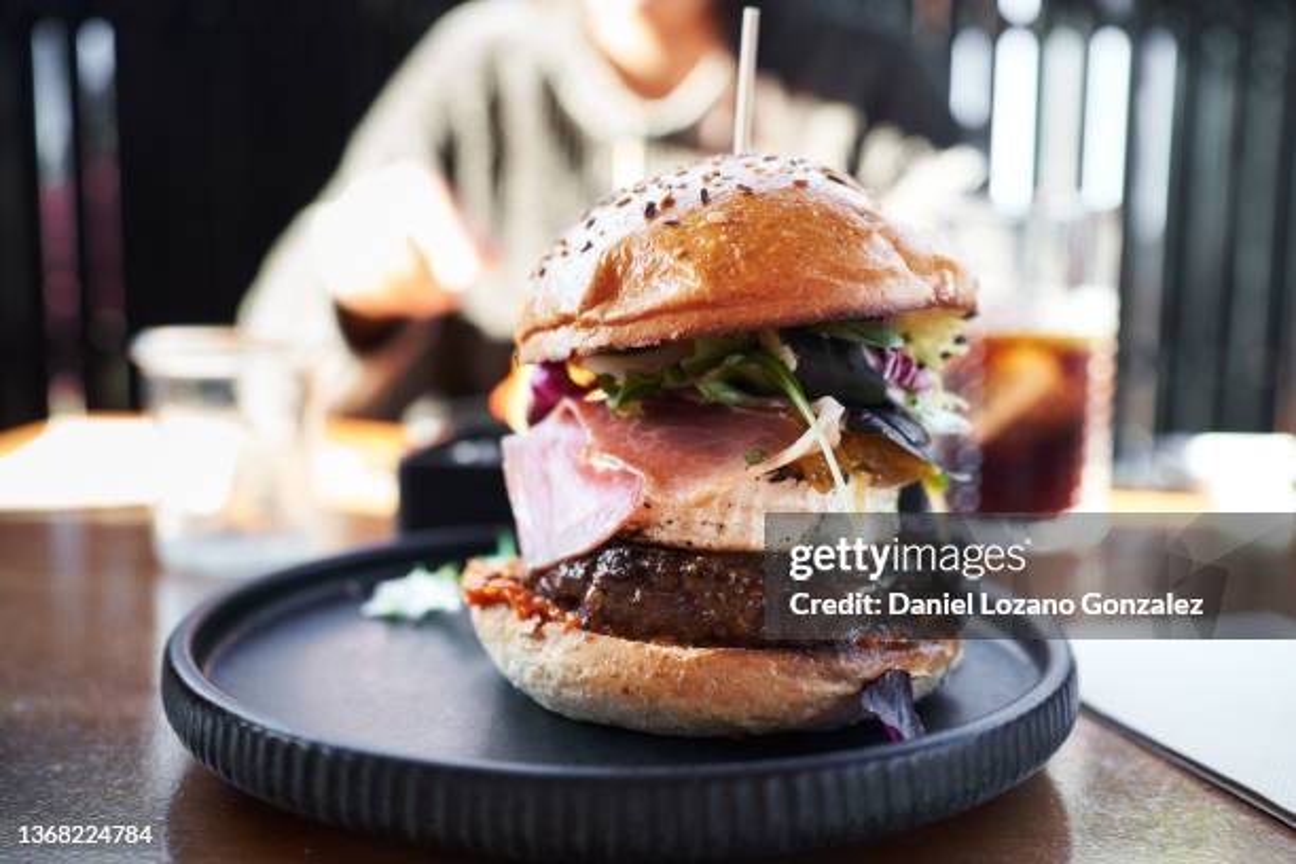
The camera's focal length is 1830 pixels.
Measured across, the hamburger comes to 10.7 centimeters.
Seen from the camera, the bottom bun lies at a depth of 41.8 centimeters.
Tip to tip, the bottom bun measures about 10.1 centimeters.
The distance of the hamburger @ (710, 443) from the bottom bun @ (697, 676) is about 6.4 centimeters.
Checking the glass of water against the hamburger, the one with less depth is the hamburger.
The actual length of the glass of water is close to 8.4 centimeters.
